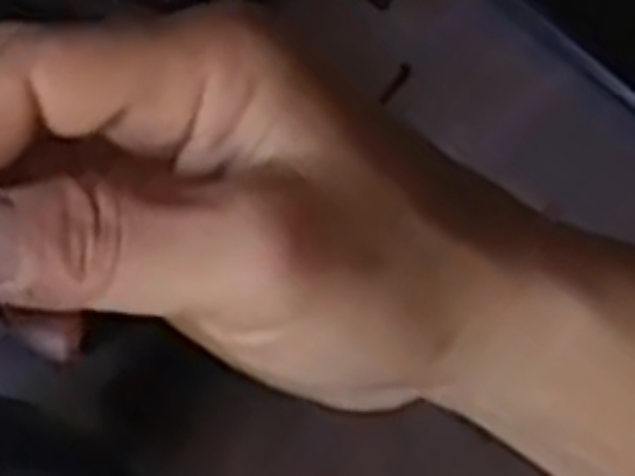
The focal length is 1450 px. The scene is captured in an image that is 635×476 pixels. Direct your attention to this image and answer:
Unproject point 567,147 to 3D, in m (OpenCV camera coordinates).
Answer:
(0.082, -0.030, 0.489)

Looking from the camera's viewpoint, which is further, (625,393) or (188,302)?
(625,393)

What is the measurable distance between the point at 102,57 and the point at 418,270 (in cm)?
7.2

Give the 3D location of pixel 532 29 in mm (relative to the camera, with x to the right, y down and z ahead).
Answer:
(73, -71, 500)

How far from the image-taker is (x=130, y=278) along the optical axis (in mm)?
266

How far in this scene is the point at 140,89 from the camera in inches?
10.80

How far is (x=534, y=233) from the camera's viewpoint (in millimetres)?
295

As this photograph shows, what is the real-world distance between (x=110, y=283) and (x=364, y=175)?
0.051 metres

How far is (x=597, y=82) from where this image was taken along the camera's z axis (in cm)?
49.0

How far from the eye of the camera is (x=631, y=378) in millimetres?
301

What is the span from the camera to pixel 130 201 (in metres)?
0.266

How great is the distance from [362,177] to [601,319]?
0.189 ft

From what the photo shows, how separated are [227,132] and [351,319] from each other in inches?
1.69

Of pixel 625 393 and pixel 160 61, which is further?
pixel 625 393

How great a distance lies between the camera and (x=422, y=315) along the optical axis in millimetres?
280

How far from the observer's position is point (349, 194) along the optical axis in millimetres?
271

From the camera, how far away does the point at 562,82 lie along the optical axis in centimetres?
49.3

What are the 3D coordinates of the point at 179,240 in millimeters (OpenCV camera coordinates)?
(-25, 0, 263)

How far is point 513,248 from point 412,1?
23.1 cm

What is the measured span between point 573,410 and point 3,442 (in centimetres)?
15.2
